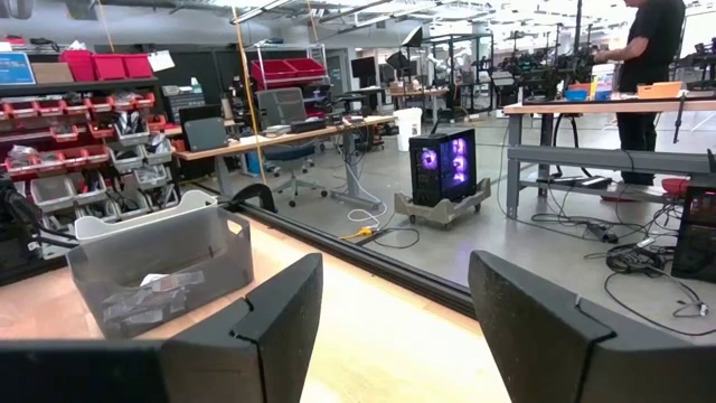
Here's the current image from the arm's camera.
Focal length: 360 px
- Looking at this photo, what's the depth of the point at x=480, y=239 in m? A rough figure will do.
- The range from the camera to the point at x=480, y=239 is 2.2 m.
- Now find how far the point at x=262, y=21 is from the point at x=510, y=362. Give it in m. A rough figure will do.
- The actual distance between the point at x=510, y=362 and the point at x=262, y=21 is close to 5.3 m.
- what is distance between the point at x=436, y=196 and the point at x=537, y=77
Give it in m. A rough figure will do.
- The straight-line distance between the point at x=436, y=196 and the point at x=537, y=77 is 0.9 m.
- I need the actual distance from the point at x=480, y=239 to the point at x=489, y=144, not the on-screen one. Give it in m. A rough figure will do.
- The vector from the point at x=480, y=239 to the point at x=489, y=144 has a length of 2.3 m.
